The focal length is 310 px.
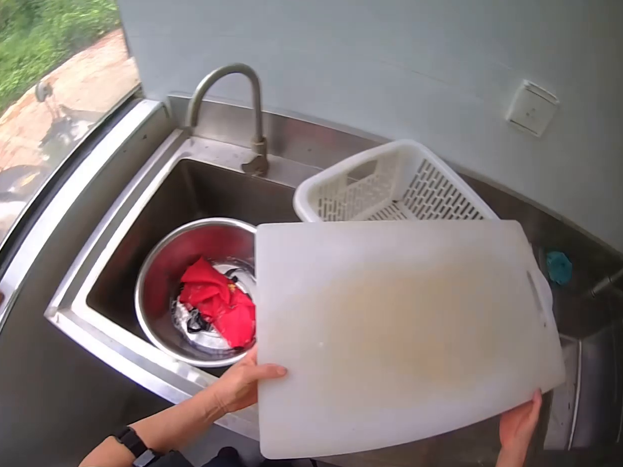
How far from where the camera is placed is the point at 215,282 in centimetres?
86.9

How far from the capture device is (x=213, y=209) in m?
0.990

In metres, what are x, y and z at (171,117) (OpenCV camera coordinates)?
(-0.427, -0.368, 0.841)

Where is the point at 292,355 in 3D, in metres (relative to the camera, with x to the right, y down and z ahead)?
(-0.023, 0.164, 0.390)

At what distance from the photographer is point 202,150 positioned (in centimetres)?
85.1

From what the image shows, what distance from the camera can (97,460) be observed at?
21.1 centimetres

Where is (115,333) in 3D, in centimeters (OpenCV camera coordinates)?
(-41.6, 21.4, 53.6)

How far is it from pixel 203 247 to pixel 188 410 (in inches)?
22.43

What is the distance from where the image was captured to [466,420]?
1.166 ft

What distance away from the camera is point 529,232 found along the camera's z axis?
731 millimetres

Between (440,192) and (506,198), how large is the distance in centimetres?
19.8

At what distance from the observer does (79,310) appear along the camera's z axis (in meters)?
0.552

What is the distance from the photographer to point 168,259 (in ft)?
2.506

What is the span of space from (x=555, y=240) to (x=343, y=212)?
77.4 cm

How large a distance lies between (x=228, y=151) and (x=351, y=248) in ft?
1.764

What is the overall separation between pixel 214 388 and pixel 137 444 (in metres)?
0.130

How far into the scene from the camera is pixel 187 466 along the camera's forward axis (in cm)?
25.5
